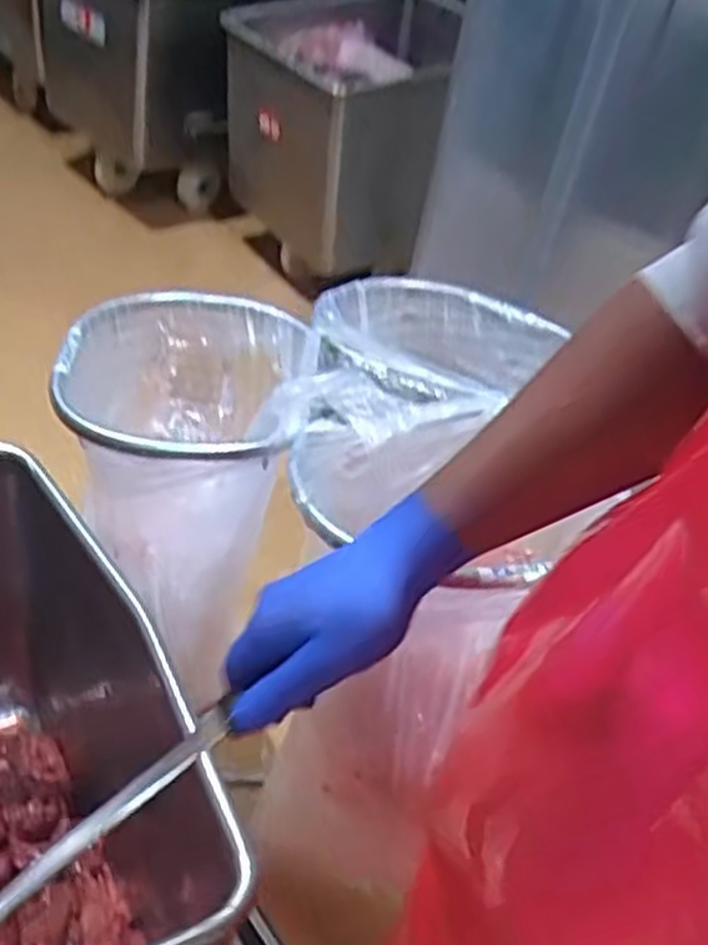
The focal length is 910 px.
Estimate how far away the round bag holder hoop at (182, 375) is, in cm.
106.5
